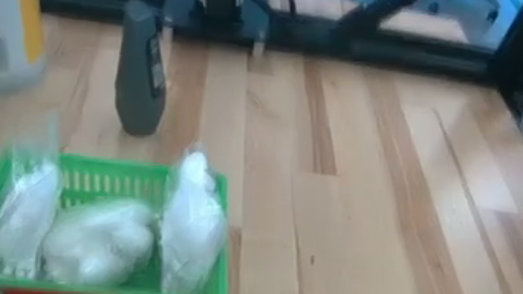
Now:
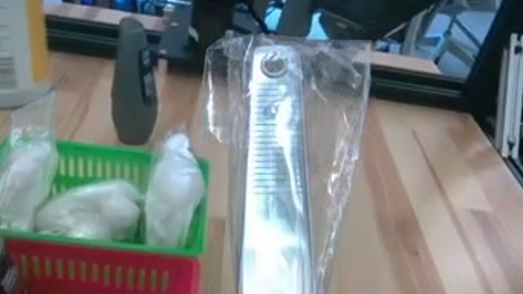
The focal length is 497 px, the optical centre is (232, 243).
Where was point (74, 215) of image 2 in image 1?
[82, 245]
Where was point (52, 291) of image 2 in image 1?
out of view
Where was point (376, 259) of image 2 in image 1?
[399, 275]
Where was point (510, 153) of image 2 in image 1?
out of view
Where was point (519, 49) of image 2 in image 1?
out of view
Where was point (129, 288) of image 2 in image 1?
out of view
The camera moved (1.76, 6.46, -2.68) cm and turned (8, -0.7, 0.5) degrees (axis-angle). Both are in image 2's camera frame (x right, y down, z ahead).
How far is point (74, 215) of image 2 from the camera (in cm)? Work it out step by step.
Match in image 1: (82, 245)
Lens distortion: small
With the camera's turn undone = (82, 245) rotated by (-8, 0.7, -0.5) degrees = (87, 316)
Disparity in y = 316 - 215 = 101 px
Pixels from centre = 316 - 243 = 73 px
Depth = (focal length * move down - pixels from centre * move ahead) / disparity = (497 * 6.46 - 73 * (-2.68)) / 101 = (3210.62 - (-195.64)) / 101 = 3406.26 / 101 = 33.7 cm
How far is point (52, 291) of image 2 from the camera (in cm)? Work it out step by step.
Match in image 1: out of view, so can't triangulate
Depth by eye ~ 30.8 cm
